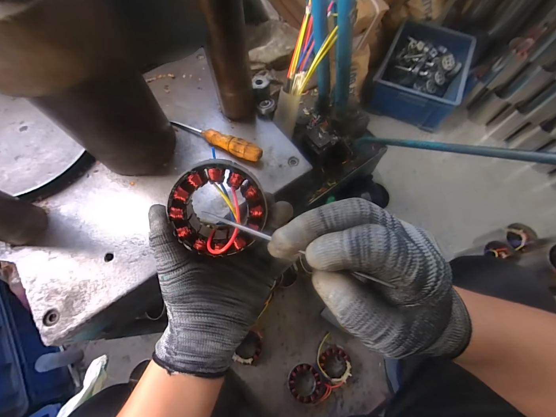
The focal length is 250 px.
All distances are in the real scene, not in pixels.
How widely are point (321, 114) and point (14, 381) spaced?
2.976ft

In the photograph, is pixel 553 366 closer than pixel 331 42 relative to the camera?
Yes

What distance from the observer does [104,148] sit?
360 mm

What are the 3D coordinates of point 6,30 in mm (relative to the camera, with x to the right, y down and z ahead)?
(-214, -141, 202)

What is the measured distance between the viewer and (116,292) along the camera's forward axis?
1.187 feet

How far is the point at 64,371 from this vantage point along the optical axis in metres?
0.662

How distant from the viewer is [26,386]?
57.2cm

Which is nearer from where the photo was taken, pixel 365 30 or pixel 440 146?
pixel 440 146

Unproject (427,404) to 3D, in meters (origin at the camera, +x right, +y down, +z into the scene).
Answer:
(0.200, 0.264, 0.342)

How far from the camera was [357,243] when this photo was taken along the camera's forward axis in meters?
0.137

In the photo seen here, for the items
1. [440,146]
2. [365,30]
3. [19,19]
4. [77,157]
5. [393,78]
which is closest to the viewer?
[19,19]

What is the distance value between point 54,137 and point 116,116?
0.646ft

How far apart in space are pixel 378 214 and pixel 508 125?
108.8cm

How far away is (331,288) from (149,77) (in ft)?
1.824

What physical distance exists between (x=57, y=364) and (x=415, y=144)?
93.0cm

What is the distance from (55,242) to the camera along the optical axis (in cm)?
39.5

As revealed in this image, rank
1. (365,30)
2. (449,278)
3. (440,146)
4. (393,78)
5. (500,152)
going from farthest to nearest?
(393,78) → (365,30) → (440,146) → (500,152) → (449,278)

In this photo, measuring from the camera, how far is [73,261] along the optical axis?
14.86 inches

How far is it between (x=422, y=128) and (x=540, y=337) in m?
0.907

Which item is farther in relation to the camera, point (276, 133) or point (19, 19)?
point (276, 133)

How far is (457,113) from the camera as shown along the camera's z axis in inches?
39.96

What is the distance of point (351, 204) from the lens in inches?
6.22

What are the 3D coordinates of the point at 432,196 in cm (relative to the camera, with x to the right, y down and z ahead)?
(52.1, -3.9, 85.9)
